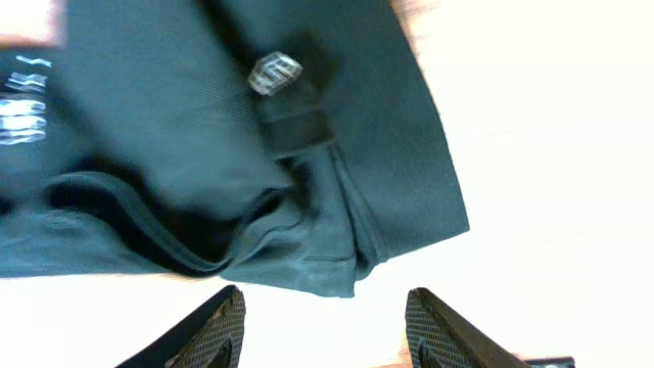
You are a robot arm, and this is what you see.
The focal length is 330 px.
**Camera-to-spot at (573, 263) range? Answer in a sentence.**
From the viewpoint of this photo, the spot at (573, 263) is 24.4 cm away.

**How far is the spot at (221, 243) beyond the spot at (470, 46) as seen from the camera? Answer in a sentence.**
The additional distance from the camera to the spot at (221, 243), beyond the spot at (470, 46), is 3.9 cm.

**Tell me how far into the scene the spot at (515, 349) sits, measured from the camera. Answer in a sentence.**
The depth at the spot at (515, 349) is 33.0 cm.

